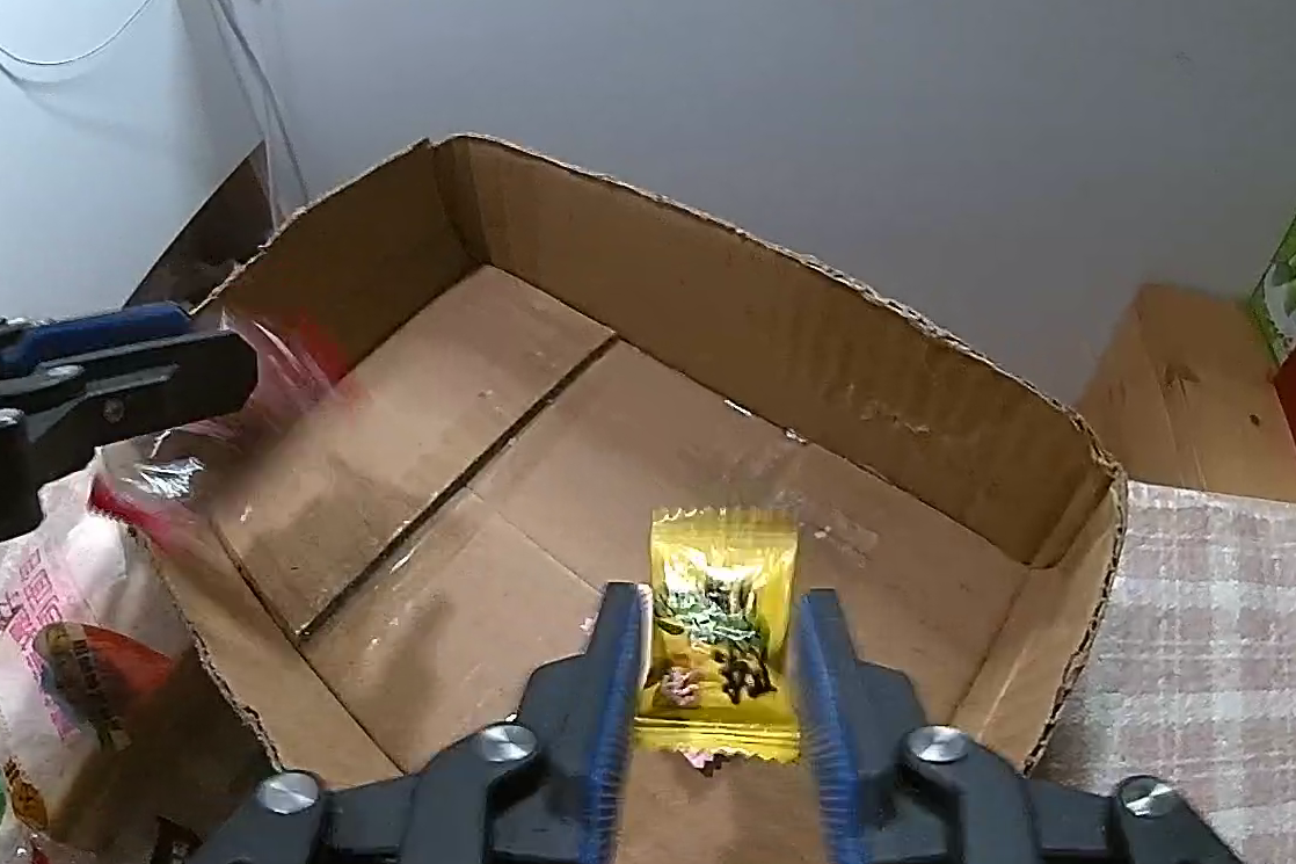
Set the gripper width for the yellow packet: how wide is it, in metres?
~0.021 metres.

Estimate the camera's range to the cardboard box at (569, 350). In metres, please.
~0.247 metres.

Length of the straight line joining the cardboard box at (569, 350) and the yellow packet at (718, 565), in metres?
~0.153 metres.

